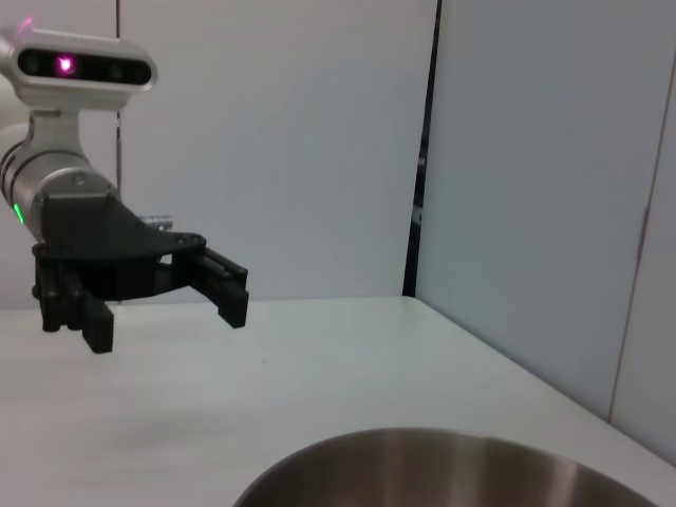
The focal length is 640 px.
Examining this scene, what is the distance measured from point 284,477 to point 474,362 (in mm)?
434

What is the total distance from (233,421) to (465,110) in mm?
501

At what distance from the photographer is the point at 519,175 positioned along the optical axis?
72.6 cm

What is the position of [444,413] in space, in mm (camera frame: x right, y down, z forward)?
(92, 148, 598)

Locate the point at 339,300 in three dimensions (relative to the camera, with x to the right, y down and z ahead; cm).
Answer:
(-0.8, 6.5, 91.4)

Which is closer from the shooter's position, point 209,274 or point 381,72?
point 209,274

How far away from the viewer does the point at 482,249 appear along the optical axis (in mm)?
799

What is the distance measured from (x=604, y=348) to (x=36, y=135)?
0.510 m

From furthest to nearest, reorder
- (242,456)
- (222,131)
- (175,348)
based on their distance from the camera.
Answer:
(222,131)
(175,348)
(242,456)

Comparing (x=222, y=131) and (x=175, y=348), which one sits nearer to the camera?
(x=175, y=348)

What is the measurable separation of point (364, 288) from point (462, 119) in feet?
0.911

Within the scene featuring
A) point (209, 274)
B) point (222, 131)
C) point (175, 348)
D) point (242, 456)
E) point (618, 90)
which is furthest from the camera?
point (222, 131)

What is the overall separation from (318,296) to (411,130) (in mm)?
271

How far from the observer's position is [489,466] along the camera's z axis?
367mm

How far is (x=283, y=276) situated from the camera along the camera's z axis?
88.7cm

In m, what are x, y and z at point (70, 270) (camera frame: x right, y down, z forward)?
(-0.133, 0.008, 0.313)

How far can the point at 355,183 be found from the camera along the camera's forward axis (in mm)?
895

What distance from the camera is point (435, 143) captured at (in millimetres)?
904

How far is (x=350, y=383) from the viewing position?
25.33 inches

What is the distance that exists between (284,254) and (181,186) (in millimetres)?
167

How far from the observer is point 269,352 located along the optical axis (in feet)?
2.314

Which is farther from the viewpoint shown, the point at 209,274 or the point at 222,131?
the point at 222,131

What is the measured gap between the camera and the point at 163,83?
76.7 centimetres
